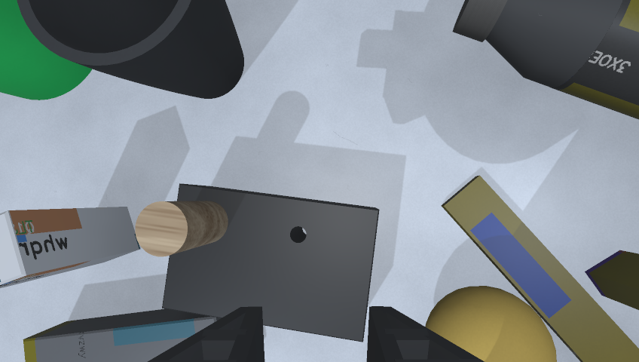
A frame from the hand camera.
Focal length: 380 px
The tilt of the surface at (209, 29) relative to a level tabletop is 83 degrees.
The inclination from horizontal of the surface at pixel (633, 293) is 90 degrees.
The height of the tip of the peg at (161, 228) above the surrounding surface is 3.6 cm.
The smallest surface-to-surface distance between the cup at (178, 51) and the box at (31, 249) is 5.5 cm.
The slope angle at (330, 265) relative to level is 0 degrees.
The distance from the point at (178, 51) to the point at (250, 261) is 8.1 cm.
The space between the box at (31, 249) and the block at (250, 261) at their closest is 3.1 cm.
